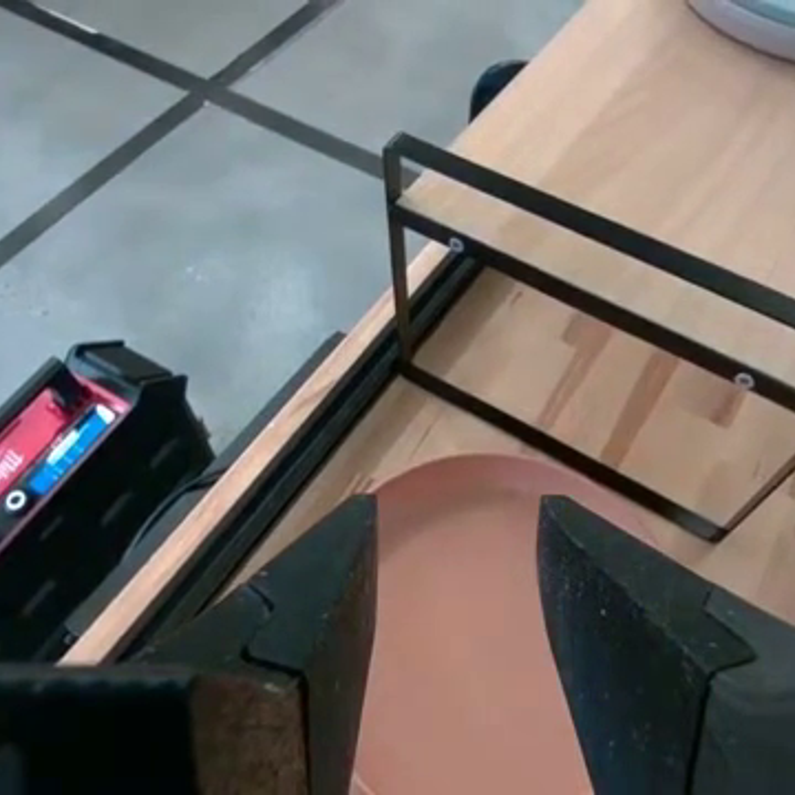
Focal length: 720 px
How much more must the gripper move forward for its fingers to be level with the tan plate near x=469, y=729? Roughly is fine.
About 17 cm
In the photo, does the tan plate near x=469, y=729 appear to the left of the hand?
Nope
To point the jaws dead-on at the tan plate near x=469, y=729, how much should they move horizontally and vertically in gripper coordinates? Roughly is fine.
2 cm to the right, 21 cm down
